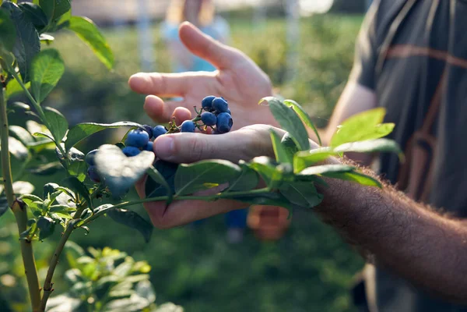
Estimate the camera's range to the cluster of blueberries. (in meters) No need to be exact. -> 0.43m
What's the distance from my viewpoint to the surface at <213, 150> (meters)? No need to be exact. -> 0.43m
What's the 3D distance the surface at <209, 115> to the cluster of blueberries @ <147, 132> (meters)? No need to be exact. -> 0.04m
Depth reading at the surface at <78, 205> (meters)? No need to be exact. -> 0.43m
